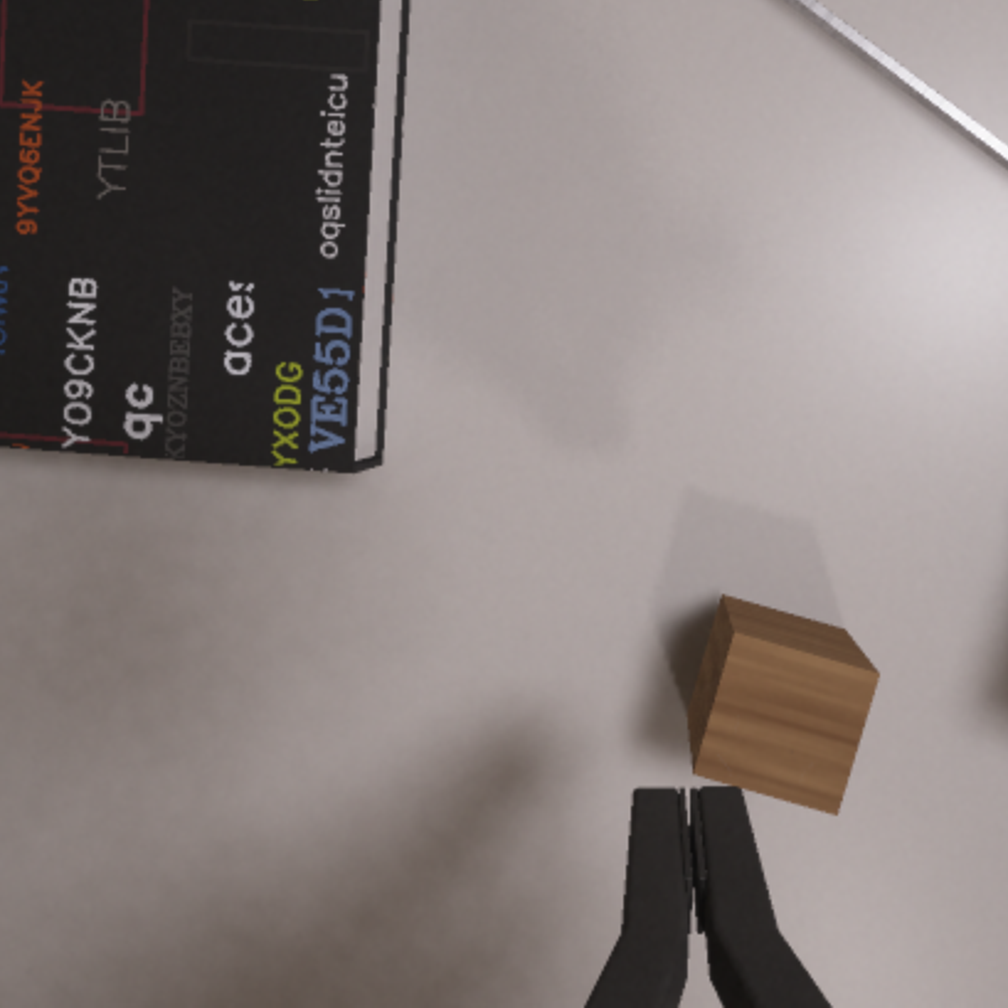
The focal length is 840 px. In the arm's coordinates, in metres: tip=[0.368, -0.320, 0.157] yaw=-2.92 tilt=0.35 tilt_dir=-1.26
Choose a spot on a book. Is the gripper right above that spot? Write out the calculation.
Book: at (124, 136)
Where the gripper would land: (675, 665)
Offset right in the image: about -0.132 m
Offset up in the image: about 0.137 m
Image right, in the arm's axes = (cos(yaw), sin(yaw)) = (cos(-2.92), sin(-2.92)) = (-0.976, -0.220)
Image up, in the arm's axes = (-sin(yaw), cos(yaw)) = (0.220, -0.976)
Move = offset right * image right + offset up * image up = -0.132 * (-0.976, -0.220) + 0.137 * (0.220, -0.976) = (0.159, -0.105) m
New position = tip + move = (0.368, -0.320) + (0.159, -0.105) = (0.527, -0.425) m
Distance to move = sqrt(0.159^2 + (-0.105)^2) = 0.191 m
Lined up (within 0.02 m)? 0.191 >= 0.02, so no
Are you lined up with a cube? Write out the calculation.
Cube: at (780, 706)
Where the gripper would land: (675, 665)
Offset right in the image: about 0.023 m
Offset up in the image: about 0.003 m
Image right, in the arm's axes = (cos(yaw), sin(yaw)) = (cos(-2.92), sin(-2.92)) = (-0.976, -0.220)
Image up, in the arm's axes = (-sin(yaw), cos(yaw)) = (0.220, -0.976)
Move = offset right * image right + offset up * image up = 0.023 * (-0.976, -0.220) + 0.003 * (0.220, -0.976) = (-0.022, -0.008) m
New position = tip + move = (0.368, -0.320) + (-0.022, -0.008) = (0.346, -0.328) m
Distance to move = sqrt((-0.022)^2 + (-0.008)^2) = 0.023 m
Lined up (within 0.02 m)? 0.023 >= 0.02, so no
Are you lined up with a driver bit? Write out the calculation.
Driver bit: at (900, 75)
Where the gripper would land: (675, 665)
Offset right in the image: about 0.058 m
Offset up in the image: about 0.155 m
Image right, in the arm's axes = (cos(yaw), sin(yaw)) = (cos(-2.92), sin(-2.92)) = (-0.976, -0.220)
Image up, in the arm's axes = (-sin(yaw), cos(yaw)) = (0.220, -0.976)
Move = offset right * image right + offset up * image up = 0.058 * (-0.976, -0.220) + 0.155 * (0.220, -0.976) = (-0.023, -0.164) m
New position = tip + move = (0.368, -0.320) + (-0.023, -0.164) = (0.345, -0.484) m
Distance to move = sqrt((-0.023)^2 + (-0.164)^2) = 0.166 m
Lined up (within 0.02 m)? 0.166 >= 0.02, so no
